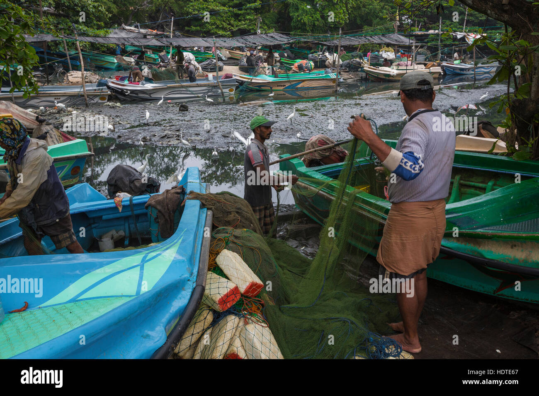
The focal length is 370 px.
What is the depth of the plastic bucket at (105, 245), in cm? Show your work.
Opposite edges: (98, 246), (114, 242)
True span ≈ 22.6 cm
Apparent span = √((114 − 98)² + (246 − 242)²) = 16 px
Depth = focal length × true span ÷ apparent span = 370 × 22.6 ÷ 16 = 522.6 cm
